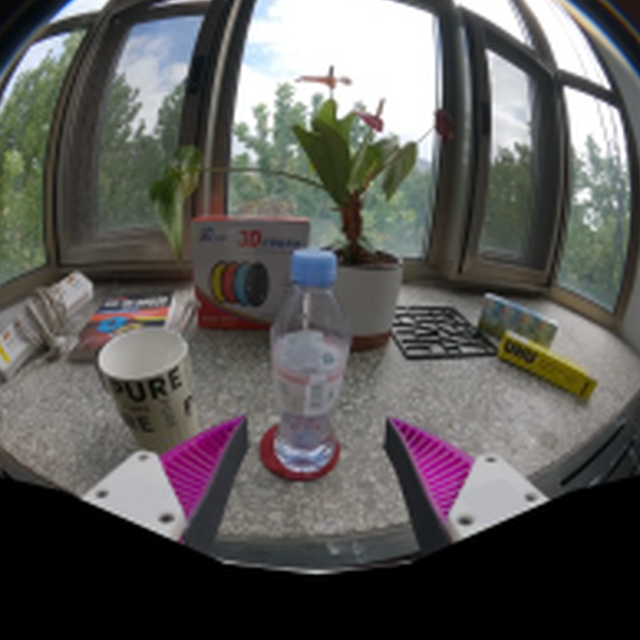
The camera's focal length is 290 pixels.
The distance from the camera to point 423,123 is 71cm.
The distance from the camera to point 476,199 is 71cm.
The distance from the camera to point 466,493 is 7cm.
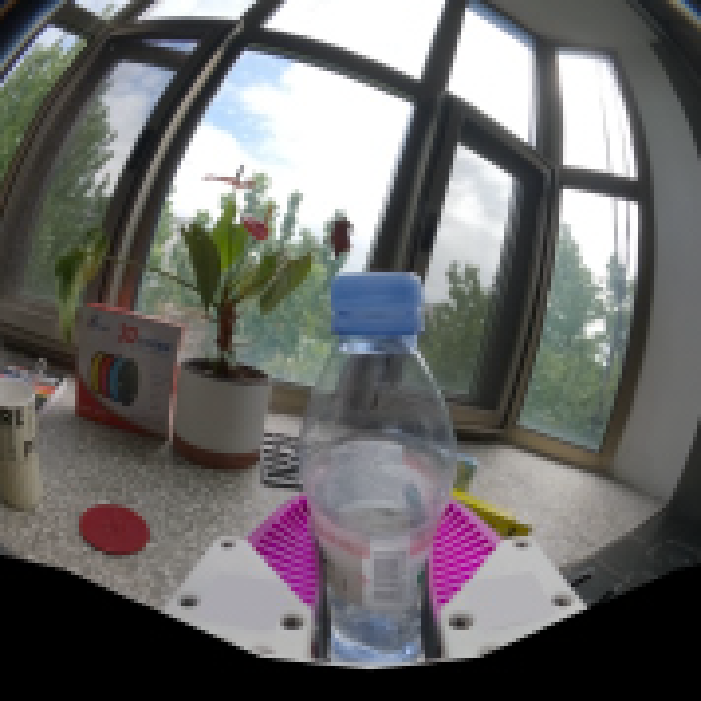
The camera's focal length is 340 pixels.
The distance from the camera to point 482,482 is 73cm.
The distance from the camera to point 596,395 is 103cm.
The distance from the camera to point 513,356 is 110cm.
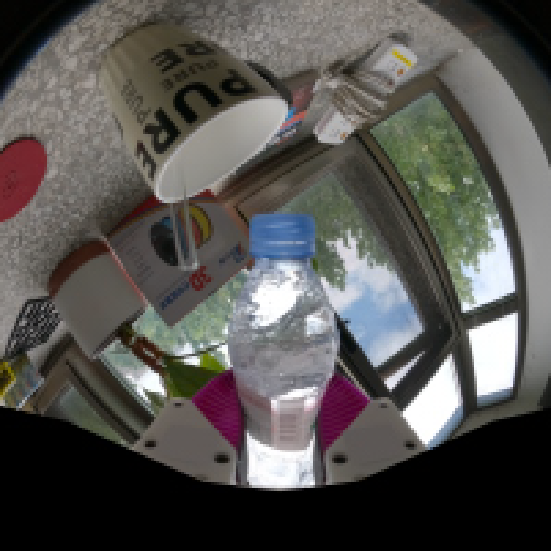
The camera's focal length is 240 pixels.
The distance from the camera to point 119,261 is 36cm.
The distance from the camera to point 275,69 is 24cm.
The distance from the camera to point 160,401 is 39cm.
